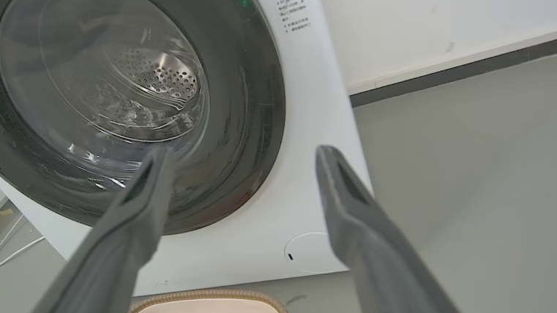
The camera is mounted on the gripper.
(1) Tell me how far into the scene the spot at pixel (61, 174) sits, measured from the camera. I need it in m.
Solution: 0.538 metres
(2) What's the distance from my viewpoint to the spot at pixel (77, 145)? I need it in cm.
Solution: 55.8 centimetres
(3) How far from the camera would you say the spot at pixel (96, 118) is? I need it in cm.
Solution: 55.2 centimetres
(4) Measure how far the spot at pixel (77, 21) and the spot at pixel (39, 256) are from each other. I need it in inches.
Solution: 36.0 inches
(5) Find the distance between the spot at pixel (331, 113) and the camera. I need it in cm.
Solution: 47.1 centimetres
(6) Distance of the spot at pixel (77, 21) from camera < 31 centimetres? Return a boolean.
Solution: false
